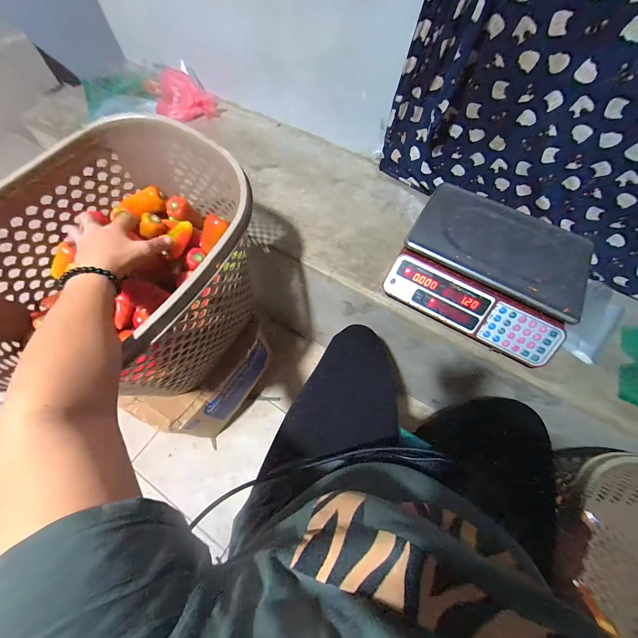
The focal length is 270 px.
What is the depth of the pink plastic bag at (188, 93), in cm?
87.0
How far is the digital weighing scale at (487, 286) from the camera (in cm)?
57.9
